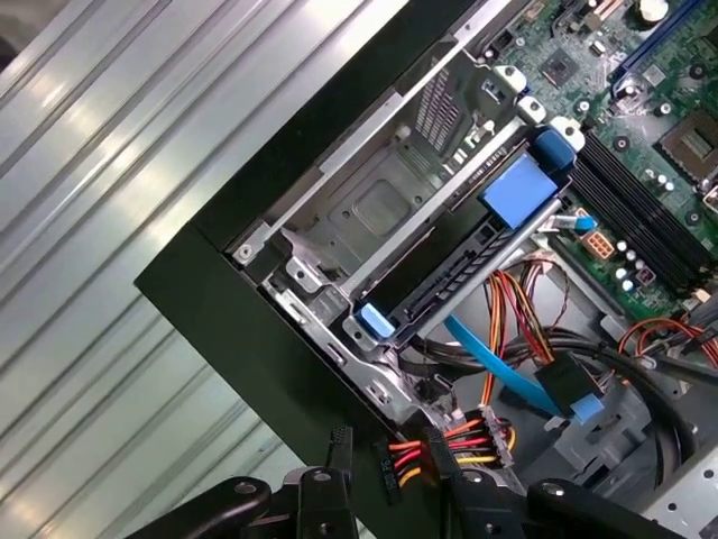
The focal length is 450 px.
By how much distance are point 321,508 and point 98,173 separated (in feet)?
1.183

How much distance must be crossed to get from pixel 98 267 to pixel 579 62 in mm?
406

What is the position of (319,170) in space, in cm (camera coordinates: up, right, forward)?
(4.3, -1.6, 18.2)

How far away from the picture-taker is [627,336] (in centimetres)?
31.1

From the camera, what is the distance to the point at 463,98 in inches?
8.75

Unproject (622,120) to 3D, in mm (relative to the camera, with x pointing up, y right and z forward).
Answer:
(113, 192, 321)

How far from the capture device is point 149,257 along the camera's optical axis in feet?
1.185

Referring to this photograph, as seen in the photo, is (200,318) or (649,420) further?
(649,420)

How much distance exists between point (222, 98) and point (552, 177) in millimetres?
271

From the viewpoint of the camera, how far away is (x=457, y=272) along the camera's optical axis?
196mm

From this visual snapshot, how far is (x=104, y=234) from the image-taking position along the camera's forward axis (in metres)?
0.361

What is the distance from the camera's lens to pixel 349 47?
13.71 inches

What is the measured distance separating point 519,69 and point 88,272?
1.225 ft

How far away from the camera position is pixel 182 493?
1.181 ft

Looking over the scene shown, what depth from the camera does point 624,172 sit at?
1.034 ft

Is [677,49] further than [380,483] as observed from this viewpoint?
Yes

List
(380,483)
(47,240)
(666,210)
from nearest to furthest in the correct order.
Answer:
(380,483) → (666,210) → (47,240)

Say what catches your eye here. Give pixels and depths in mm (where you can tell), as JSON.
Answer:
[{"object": "thin blue cable", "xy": [495, 364]}, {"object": "disk", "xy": [460, 275], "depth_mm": 201}]
